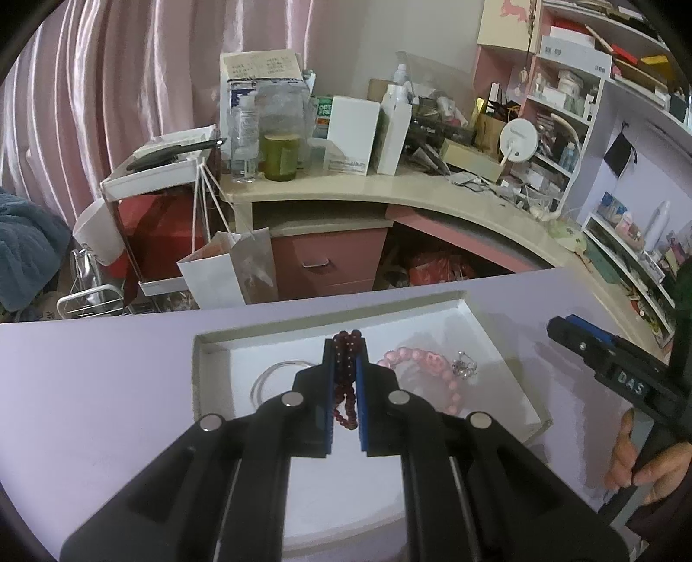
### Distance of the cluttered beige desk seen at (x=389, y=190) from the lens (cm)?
57.2 cm

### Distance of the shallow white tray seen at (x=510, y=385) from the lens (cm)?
22.9 cm

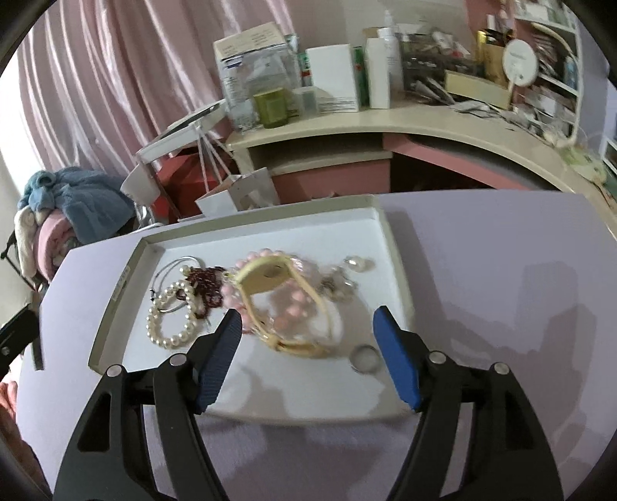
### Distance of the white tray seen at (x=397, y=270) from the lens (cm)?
16.9 cm

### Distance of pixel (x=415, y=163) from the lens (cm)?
56.3 cm

